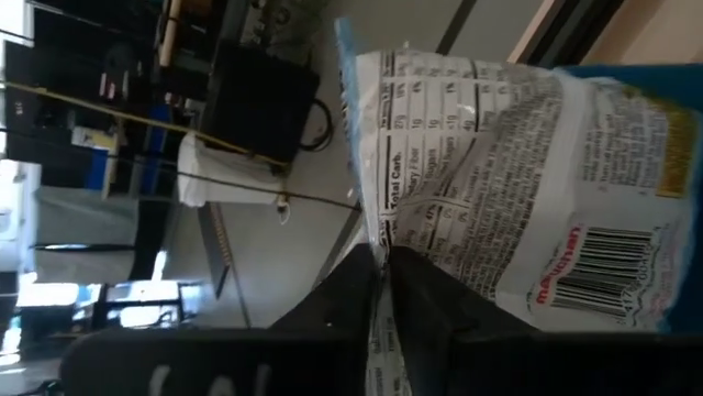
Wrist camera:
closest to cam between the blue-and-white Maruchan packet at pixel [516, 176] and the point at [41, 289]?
The closer one is the blue-and-white Maruchan packet at pixel [516, 176].

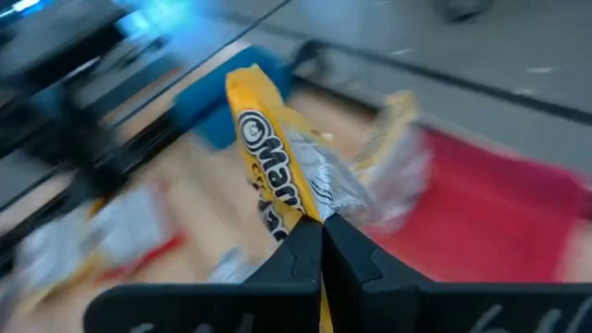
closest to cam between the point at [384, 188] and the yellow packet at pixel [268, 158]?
The closer one is the yellow packet at pixel [268, 158].

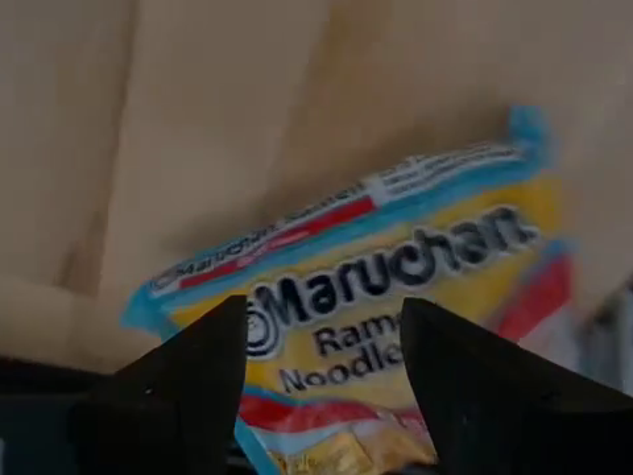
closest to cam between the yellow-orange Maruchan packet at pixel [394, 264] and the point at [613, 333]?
The closer one is the yellow-orange Maruchan packet at pixel [394, 264].

